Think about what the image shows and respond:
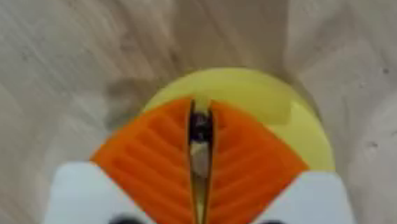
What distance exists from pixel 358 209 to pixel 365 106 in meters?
0.05

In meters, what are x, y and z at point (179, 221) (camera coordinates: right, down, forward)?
(-0.005, 0.030, 0.142)

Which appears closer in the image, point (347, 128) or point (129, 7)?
point (129, 7)

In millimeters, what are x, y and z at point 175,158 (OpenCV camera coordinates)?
(-8, 15, 165)

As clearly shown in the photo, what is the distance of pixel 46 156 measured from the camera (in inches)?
9.10

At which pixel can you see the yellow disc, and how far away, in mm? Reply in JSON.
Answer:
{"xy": [300, 119], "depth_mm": 201}

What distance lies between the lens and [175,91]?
20.3cm

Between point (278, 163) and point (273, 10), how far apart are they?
66mm

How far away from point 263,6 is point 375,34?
0.152 feet

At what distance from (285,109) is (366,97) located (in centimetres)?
4.1

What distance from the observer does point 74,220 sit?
5.44 inches

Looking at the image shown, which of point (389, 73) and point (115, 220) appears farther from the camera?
point (389, 73)

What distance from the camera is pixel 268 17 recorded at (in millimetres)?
202

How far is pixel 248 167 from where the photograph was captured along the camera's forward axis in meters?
0.17

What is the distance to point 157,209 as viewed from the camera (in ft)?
0.48

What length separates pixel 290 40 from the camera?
20.6 cm

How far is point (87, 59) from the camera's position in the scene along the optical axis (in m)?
0.21
